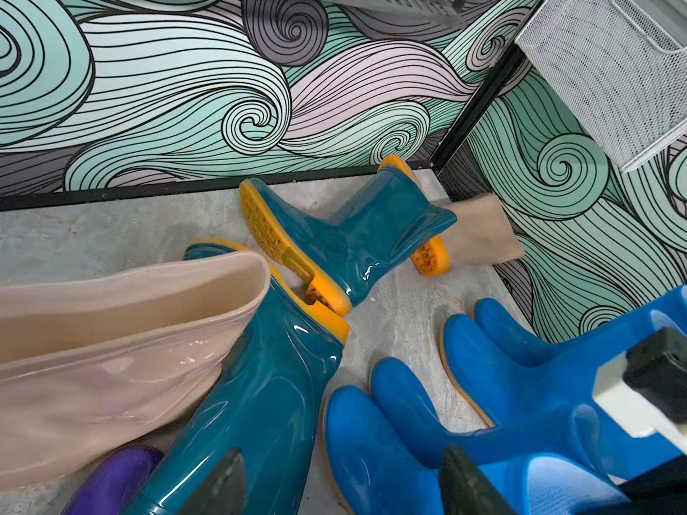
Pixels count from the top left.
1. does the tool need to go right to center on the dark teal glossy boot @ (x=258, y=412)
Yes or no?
No
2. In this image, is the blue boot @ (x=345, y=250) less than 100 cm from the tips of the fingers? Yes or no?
Yes
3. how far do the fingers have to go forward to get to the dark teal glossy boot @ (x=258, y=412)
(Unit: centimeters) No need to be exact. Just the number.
19
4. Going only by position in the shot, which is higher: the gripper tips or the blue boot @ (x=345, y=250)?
The blue boot @ (x=345, y=250)
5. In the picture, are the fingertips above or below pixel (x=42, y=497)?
Above
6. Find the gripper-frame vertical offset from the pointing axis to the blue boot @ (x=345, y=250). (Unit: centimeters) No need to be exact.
down: 11
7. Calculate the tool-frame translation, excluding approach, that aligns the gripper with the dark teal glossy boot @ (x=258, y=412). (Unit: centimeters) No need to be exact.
left: 9 / down: 20
